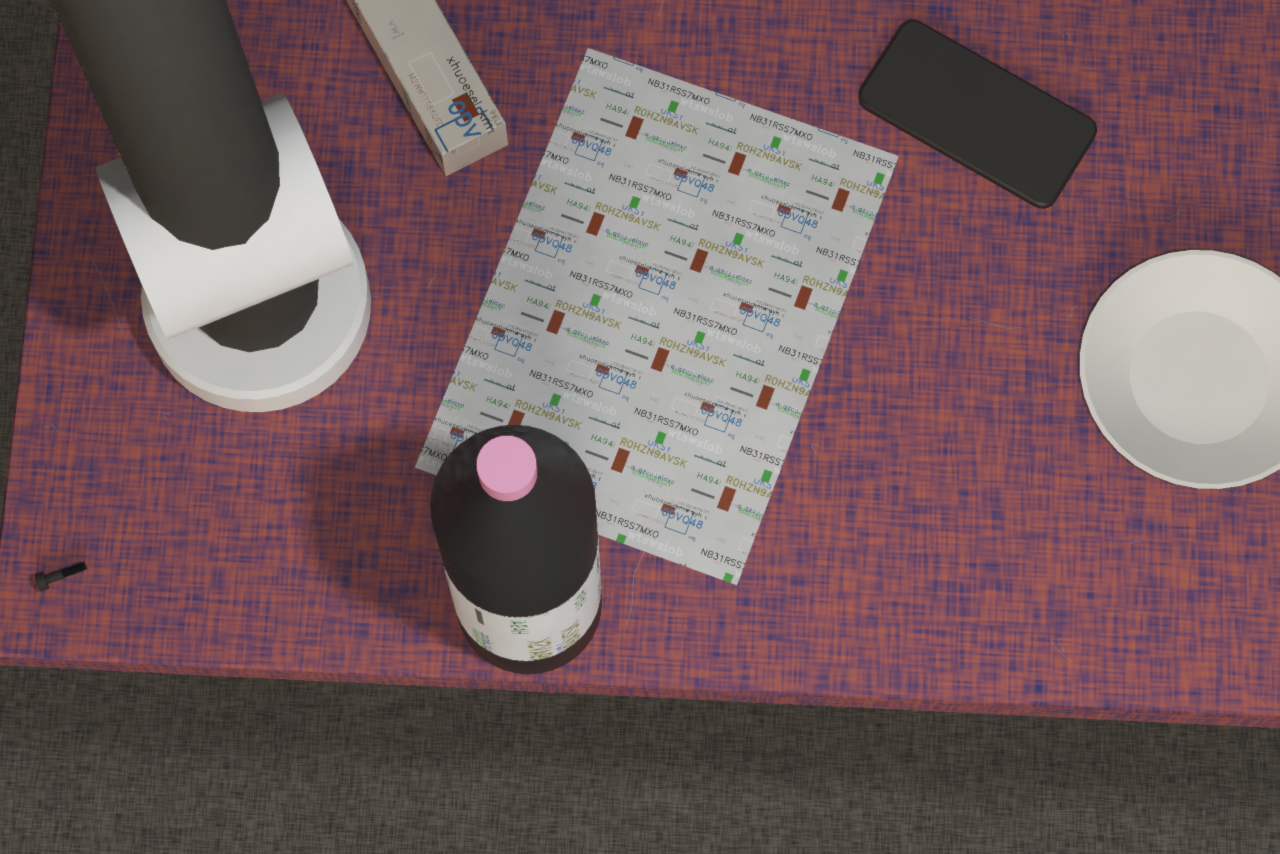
**Question:** In this picture, how far from the camera is the phone at (977, 114)? Round it.
**Answer:** 189cm

**Question:** In this picture, how far from the camera is the plate at (1189, 368)? Round it.
**Answer:** 184cm

**Question:** In this picture, how far from the camera is the bottle at (520, 547)? Round it.
**Answer:** 155cm

**Question:** In this picture, how far from the camera is pixel (229, 115)? Round it.
**Answer:** 155cm

